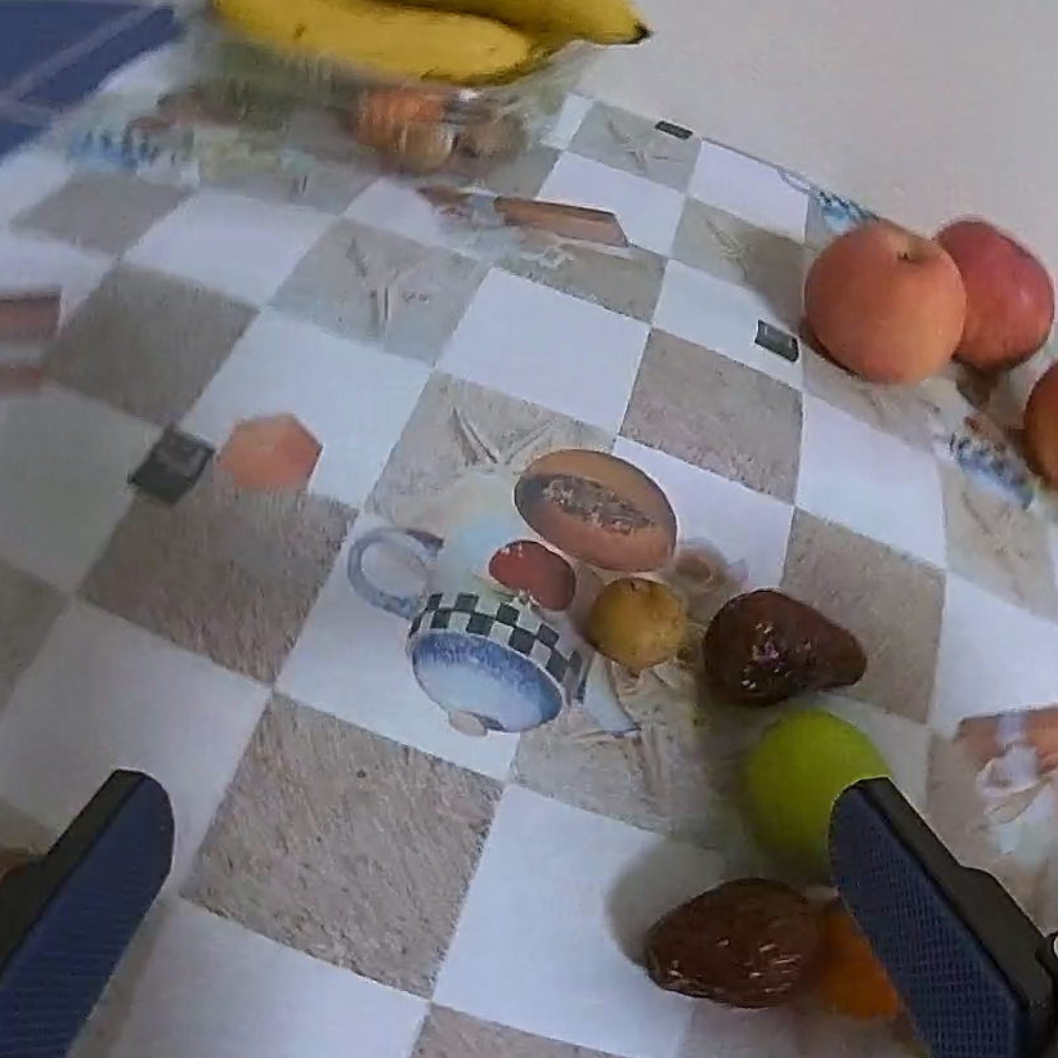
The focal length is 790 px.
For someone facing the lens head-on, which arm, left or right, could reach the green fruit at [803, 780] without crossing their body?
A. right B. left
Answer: B.
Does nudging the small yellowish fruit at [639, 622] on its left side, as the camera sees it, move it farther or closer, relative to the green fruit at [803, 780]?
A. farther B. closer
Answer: B.
